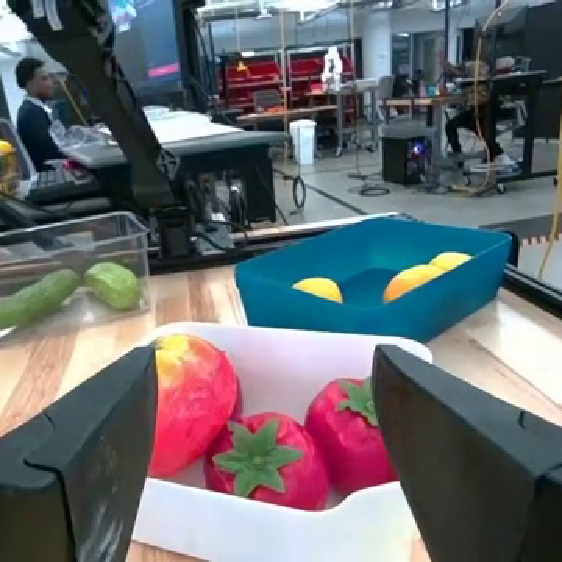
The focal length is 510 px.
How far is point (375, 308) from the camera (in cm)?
40.1
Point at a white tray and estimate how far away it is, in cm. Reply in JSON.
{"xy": [209, 525], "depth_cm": 25.6}
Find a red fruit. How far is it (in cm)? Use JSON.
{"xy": [266, 467], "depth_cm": 26.5}
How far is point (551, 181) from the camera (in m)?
4.129
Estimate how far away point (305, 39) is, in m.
4.627
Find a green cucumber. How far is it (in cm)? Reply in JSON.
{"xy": [33, 303], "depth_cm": 58.0}
